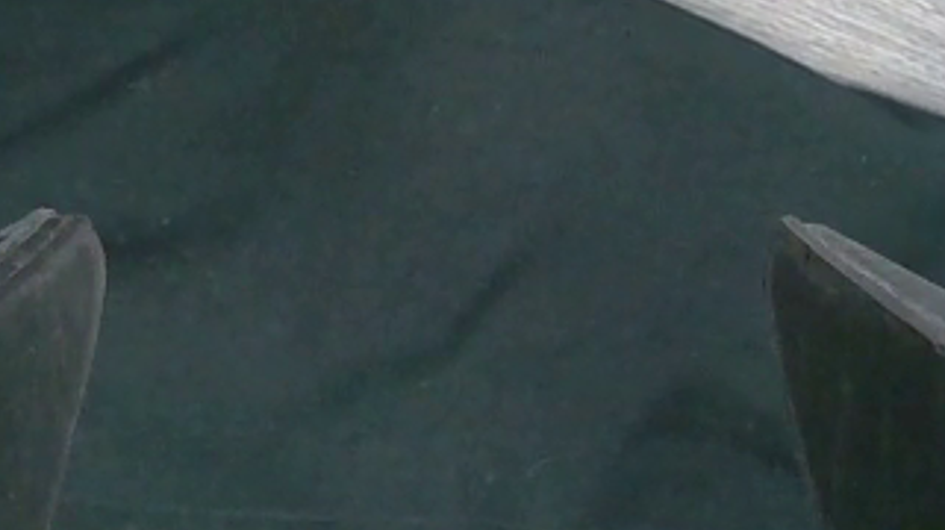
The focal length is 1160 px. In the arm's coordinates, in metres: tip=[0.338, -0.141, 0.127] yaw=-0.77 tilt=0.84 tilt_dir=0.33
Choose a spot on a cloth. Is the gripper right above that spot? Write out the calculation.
Cloth: at (395, 390)
Going straight down, the gripper lands at: (203, 121)
Error right in the image ≈ 0.044 m
Error up in the image ≈ -0.068 m
Image right, in the arm's axes = (cos(yaw), sin(yaw)) = (cos(-0.77), sin(-0.77)) = (0.718, -0.696)
Image up, in the arm's axes = (-sin(yaw), cos(yaw)) = (0.696, 0.718)
Move = error right * image right + error up * image up = 0.044 * (0.718, -0.696) + (-0.068) * (0.696, 0.718) = (-0.016, -0.079) m
Target = tip + move = (0.338, -0.141) + (-0.016, -0.079) = (0.322, -0.220) m
Distance to move = sqrt((-0.016)^2 + (-0.079)^2) = 0.081 m
Lined up (within 0.02 m)? 0.081 >= 0.02, so no
